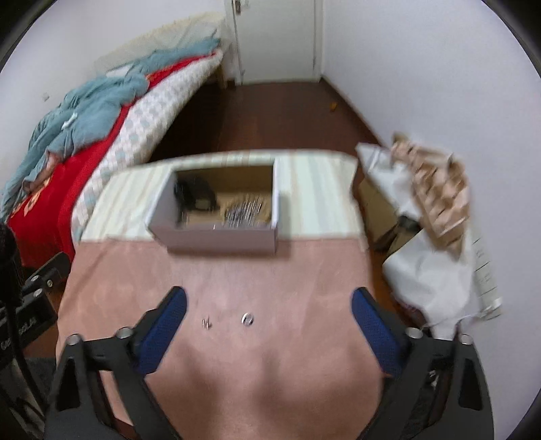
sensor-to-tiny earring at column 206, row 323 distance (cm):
25
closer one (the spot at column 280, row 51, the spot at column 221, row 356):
spot at column 221, row 356
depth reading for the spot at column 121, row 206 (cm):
37
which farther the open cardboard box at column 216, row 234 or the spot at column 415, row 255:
spot at column 415, row 255
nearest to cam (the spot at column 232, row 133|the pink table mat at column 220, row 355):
pink table mat at column 220, row 355
